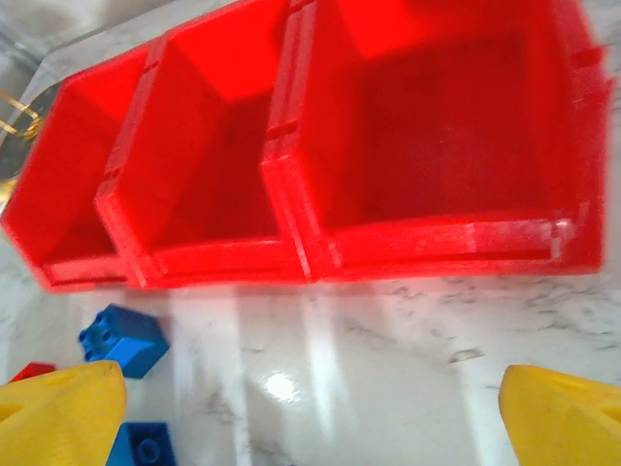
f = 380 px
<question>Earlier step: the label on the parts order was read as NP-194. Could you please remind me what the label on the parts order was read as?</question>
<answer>It was NP-194.</answer>
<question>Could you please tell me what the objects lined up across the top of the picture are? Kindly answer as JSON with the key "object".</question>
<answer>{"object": "plastic storage bins"}</answer>
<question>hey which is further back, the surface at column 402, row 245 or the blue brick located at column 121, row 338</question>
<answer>The blue brick located at column 121, row 338.</answer>
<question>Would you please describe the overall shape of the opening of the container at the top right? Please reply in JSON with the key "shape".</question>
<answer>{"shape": "roughly rectangular"}</answer>
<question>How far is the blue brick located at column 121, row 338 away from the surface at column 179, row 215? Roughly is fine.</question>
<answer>Roughly 85mm.</answer>
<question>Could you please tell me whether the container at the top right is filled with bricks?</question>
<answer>No, the container at the top right looks empty.</answer>
